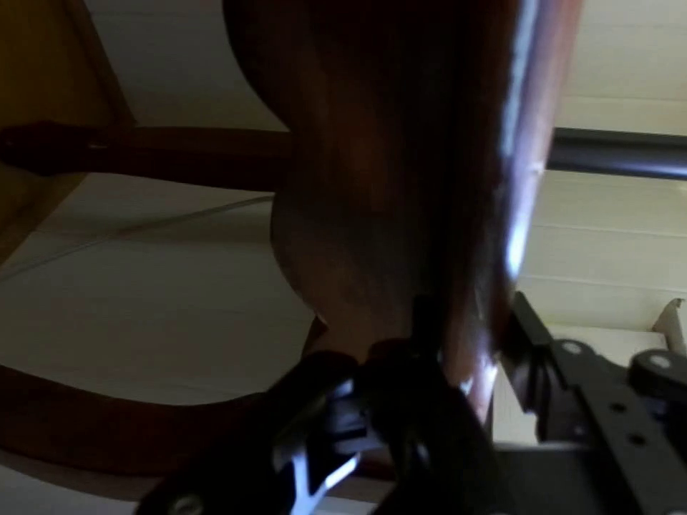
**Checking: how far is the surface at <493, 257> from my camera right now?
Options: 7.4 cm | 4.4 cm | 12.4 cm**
12.4 cm

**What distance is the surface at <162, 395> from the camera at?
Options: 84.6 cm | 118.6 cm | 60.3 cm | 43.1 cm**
43.1 cm

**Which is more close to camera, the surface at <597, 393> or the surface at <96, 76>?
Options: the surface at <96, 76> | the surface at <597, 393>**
the surface at <597, 393>

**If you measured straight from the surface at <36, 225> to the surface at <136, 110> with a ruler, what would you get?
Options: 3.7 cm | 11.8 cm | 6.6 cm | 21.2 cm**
21.2 cm

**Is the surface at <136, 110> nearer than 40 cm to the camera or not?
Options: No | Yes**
No

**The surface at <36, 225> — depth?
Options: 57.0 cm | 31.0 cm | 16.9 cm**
57.0 cm

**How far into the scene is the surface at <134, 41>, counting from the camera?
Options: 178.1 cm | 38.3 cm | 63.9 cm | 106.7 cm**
63.9 cm

